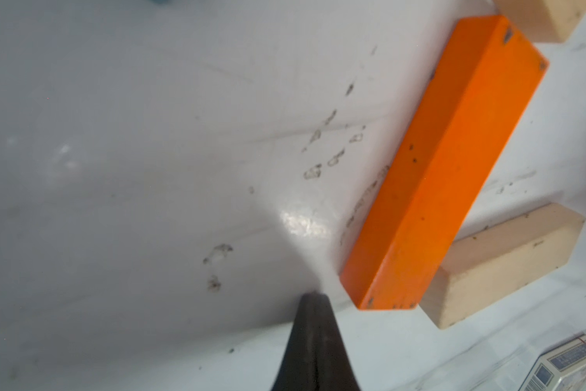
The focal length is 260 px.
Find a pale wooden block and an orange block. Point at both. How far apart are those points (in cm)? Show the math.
Pale wooden block: pixel (498, 260), depth ~ 10.7 cm
Orange block: pixel (490, 70), depth ~ 7.0 cm
Gap in the image plane ~ 6.7 cm
Depth gap = 10.7 - 7.0 = 3.7 cm
Distance = sqrt(gap in the image plane**2 + depth gap**2) = sqrt(6.7**2 + 3.7**2) = 7.7 cm
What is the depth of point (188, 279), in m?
0.074
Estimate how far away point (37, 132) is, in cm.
5.0
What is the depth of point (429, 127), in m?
0.077
